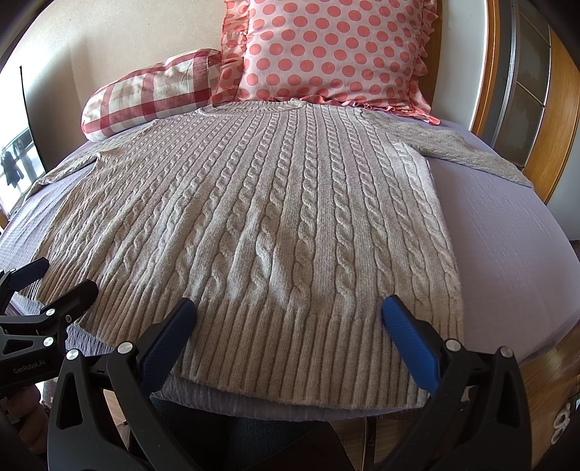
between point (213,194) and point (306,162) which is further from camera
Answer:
point (306,162)
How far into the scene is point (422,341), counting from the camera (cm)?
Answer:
6.5 cm
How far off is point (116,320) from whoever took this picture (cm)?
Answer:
9.6 cm
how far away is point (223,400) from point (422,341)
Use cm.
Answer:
9.0 cm
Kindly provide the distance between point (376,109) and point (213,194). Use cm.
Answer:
42.3 cm
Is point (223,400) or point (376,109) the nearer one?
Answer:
point (223,400)
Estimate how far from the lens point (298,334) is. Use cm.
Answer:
9.8 cm
